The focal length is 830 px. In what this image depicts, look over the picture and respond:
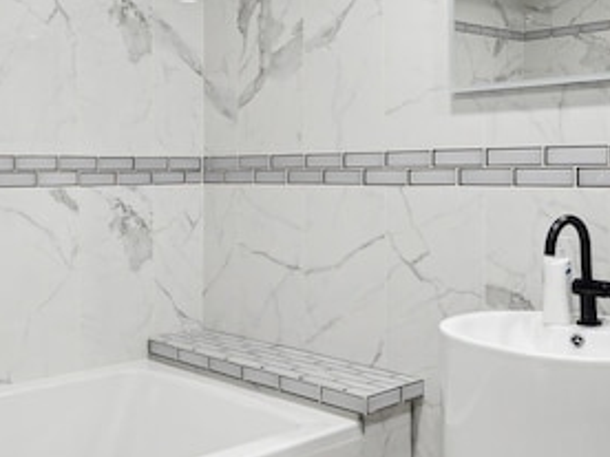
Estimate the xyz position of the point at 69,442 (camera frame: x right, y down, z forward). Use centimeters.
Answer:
(-72, 66, 252)

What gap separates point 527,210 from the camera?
2.24m

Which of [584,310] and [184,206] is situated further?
[184,206]

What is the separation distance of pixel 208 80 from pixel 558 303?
5.03ft

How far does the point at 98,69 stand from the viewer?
2686mm

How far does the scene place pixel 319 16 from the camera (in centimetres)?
266

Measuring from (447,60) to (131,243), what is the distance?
1197 mm

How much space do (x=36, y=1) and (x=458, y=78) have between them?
1.29 m

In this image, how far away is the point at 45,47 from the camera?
2.52 meters

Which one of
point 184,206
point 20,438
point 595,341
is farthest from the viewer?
point 184,206

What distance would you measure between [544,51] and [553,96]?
112 mm

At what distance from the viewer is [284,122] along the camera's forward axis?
9.13 feet

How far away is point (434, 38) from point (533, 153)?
43cm

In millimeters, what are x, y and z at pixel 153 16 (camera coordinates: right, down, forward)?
(-529, -747, 2848)

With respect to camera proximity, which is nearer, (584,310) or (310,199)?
(584,310)

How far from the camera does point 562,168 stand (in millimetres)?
2180

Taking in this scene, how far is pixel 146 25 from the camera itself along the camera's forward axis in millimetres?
2827

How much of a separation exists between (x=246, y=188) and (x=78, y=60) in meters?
0.73

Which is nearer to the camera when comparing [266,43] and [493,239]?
[493,239]

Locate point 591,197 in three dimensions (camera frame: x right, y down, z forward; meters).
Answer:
(0.67, -0.08, 2.14)

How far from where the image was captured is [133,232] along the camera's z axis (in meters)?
2.83

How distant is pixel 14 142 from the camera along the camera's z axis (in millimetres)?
2461

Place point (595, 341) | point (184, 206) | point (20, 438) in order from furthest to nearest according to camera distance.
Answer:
point (184, 206), point (20, 438), point (595, 341)
